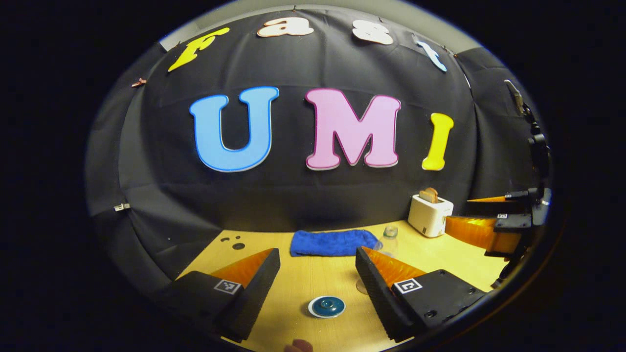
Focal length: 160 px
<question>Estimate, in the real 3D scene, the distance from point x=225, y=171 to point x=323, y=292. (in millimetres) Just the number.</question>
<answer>505</answer>
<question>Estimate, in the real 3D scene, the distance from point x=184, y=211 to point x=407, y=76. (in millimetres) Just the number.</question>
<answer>1157</answer>
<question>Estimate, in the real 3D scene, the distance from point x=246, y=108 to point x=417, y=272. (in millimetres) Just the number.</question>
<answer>535</answer>
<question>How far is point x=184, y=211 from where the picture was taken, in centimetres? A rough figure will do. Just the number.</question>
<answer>52</answer>
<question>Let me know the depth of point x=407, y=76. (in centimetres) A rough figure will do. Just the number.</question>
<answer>40</answer>
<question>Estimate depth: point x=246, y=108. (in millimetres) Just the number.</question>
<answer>404</answer>
